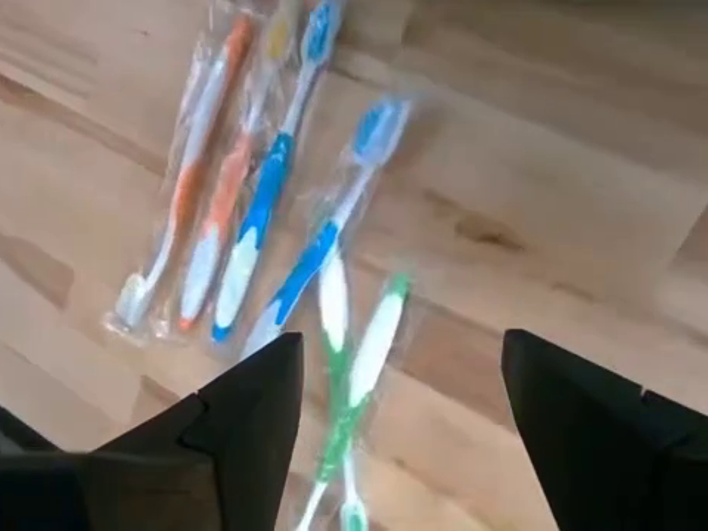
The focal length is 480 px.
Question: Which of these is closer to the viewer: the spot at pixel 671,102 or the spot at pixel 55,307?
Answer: The spot at pixel 671,102

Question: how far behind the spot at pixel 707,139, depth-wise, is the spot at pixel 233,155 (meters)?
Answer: 0.068 m

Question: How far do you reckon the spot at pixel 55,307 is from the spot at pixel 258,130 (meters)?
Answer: 0.193 m

